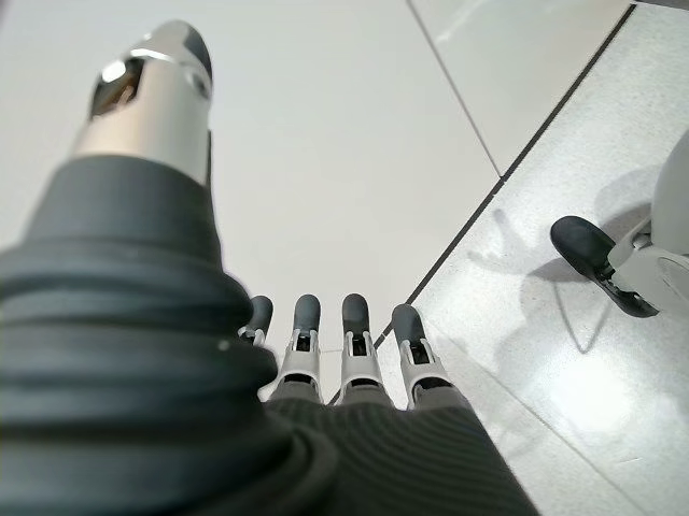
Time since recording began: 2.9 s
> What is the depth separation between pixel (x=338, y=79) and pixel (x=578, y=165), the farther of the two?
32.6 centimeters.
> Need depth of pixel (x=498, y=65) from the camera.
42.0 centimeters.
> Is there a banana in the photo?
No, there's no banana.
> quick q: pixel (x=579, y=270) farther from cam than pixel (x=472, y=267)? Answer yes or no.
No.
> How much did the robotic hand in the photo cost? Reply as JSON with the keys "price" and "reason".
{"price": null, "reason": "The photo doesn't show what the hand cost."}
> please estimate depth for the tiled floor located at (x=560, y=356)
59.3 centimeters.
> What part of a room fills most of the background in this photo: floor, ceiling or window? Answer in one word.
Floor
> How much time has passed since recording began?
It has been 2.9 seconds since recording began.
